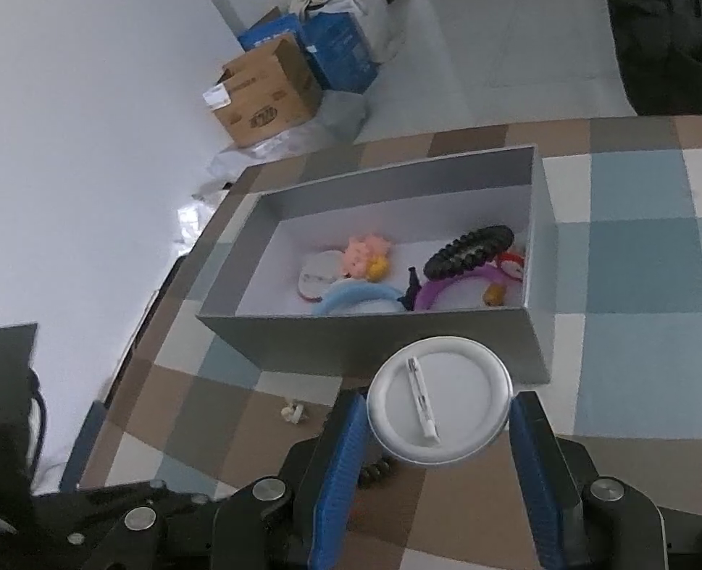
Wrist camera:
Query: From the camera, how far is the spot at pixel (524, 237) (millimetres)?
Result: approx. 237 millimeters
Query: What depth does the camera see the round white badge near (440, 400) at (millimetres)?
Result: approx. 115 millimeters
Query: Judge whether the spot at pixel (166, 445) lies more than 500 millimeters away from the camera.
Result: nope
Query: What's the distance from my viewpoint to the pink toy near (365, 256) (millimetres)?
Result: approx. 267 millimeters
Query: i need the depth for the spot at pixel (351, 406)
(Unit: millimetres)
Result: approx. 106 millimeters
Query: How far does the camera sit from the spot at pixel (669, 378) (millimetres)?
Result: approx. 155 millimeters
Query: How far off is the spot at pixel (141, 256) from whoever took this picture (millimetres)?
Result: approx. 1099 millimeters
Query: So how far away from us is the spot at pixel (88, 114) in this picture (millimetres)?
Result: approx. 925 millimeters
